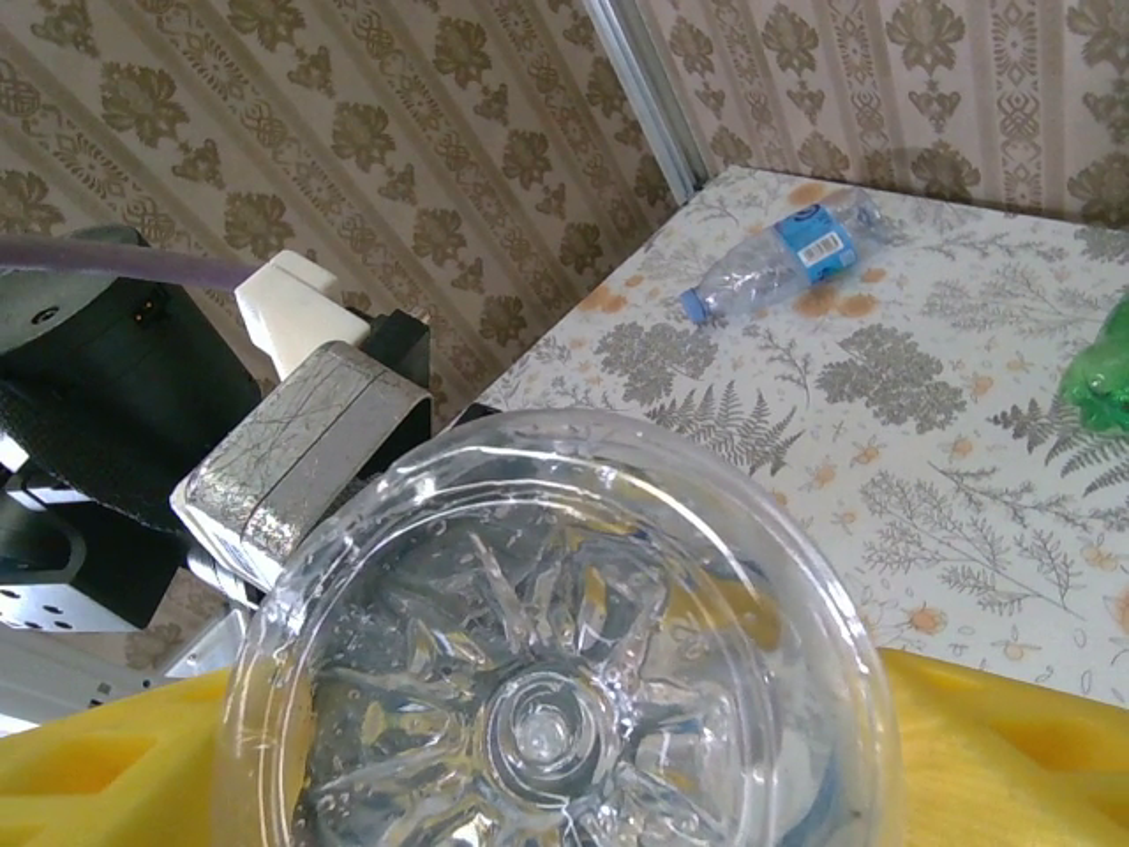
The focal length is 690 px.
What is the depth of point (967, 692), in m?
0.075
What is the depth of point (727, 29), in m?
0.708
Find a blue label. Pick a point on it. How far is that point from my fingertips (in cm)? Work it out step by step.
Where the fingertips would meet: pixel (578, 685), depth ≈ 9.3 cm
Blue label: pixel (814, 233), depth ≈ 63.5 cm
Ahead = object depth - fingertip depth = 63.5 - 9.3 = 54.2 cm
Right of the fingertips ≈ 22.5 cm
Down from the fingertips ≈ -21.1 cm
Distance = √(ahead² + right² + down²) = √(54.2² + 22.5² + (-21.1)²) = 62.4 cm
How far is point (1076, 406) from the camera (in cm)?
46.2
